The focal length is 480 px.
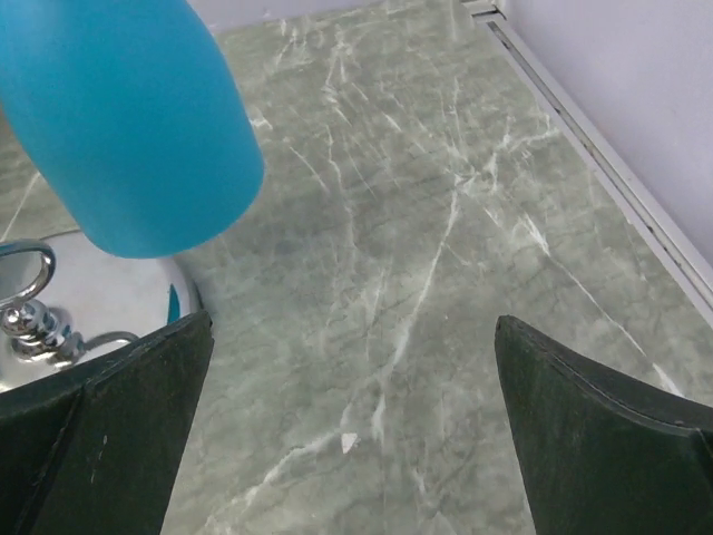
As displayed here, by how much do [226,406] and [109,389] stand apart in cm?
15.2

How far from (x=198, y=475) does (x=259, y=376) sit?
0.052 metres

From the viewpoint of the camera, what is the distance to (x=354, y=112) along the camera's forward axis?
0.362 m

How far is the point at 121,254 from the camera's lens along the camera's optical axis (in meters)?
0.190

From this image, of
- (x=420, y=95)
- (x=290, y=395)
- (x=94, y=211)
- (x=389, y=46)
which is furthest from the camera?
(x=389, y=46)

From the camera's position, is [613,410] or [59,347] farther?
[59,347]

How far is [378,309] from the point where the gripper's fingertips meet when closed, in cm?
11.6

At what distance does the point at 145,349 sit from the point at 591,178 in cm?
29.0

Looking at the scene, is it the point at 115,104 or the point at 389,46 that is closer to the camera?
the point at 115,104

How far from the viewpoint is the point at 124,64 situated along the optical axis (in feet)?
0.487

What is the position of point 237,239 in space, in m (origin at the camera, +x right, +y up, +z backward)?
(-0.073, 0.017, -0.300)

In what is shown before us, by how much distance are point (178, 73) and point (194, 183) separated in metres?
0.038

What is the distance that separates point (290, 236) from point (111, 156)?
0.146m

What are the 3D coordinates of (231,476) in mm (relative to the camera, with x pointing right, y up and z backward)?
(-57, -95, -220)

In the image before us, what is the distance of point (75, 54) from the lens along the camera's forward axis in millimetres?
143

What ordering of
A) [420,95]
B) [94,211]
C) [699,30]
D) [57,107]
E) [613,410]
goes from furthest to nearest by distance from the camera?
[420,95], [699,30], [94,211], [57,107], [613,410]

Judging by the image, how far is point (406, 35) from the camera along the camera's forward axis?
0.418 m

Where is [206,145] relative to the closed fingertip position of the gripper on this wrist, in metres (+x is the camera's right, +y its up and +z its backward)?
(-0.052, 0.062, -0.026)

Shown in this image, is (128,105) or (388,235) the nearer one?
(128,105)

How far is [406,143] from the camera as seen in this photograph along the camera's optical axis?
339 mm

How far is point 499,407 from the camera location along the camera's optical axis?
22.9 cm

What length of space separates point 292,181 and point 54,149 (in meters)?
0.179

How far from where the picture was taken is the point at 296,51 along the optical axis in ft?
1.357

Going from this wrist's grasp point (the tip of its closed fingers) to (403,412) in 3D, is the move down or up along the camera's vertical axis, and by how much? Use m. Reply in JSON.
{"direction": "down", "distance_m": 0.052}

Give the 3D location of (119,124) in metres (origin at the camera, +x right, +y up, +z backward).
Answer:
(-0.075, 0.045, -0.153)

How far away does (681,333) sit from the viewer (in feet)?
0.800

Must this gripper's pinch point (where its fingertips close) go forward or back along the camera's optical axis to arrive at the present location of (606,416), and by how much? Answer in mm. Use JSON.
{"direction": "back", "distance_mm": 72}
